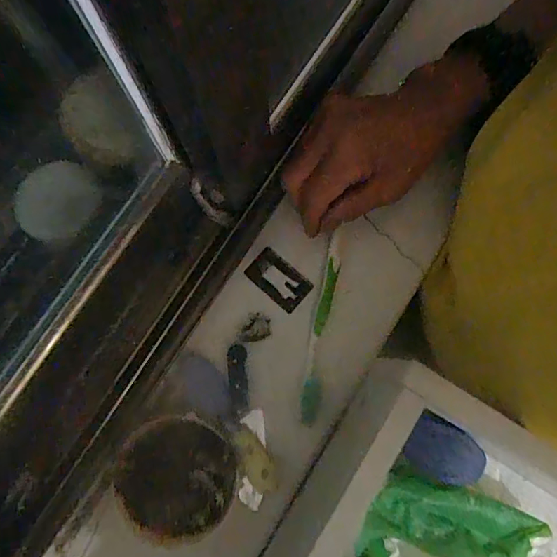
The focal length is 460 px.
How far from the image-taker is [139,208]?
278 mm

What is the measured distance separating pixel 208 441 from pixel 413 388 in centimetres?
14.7

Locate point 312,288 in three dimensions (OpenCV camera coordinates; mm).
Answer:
(26, 8, 357)

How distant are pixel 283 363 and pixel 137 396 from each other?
107mm

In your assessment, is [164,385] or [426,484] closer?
[426,484]

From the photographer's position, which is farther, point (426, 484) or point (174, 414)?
point (174, 414)

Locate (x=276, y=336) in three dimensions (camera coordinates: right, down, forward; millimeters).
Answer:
(-1, 44, 349)

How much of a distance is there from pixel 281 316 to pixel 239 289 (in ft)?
0.126

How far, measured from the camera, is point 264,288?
1.171 feet

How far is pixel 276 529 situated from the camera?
323 millimetres

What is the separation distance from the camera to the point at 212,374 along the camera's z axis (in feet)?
1.103

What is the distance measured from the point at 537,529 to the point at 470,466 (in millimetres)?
76

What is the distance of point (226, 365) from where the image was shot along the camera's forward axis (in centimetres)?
34.0

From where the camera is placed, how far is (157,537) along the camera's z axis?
1.032 ft

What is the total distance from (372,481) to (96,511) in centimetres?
20.6

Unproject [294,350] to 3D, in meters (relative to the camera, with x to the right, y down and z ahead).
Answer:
(0.012, 0.054, 0.347)

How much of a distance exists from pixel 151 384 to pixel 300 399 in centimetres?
10.7

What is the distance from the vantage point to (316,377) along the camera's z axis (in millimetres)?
336

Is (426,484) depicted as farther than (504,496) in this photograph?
No

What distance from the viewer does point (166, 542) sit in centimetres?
31.4

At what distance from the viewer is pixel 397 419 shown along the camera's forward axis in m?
0.258
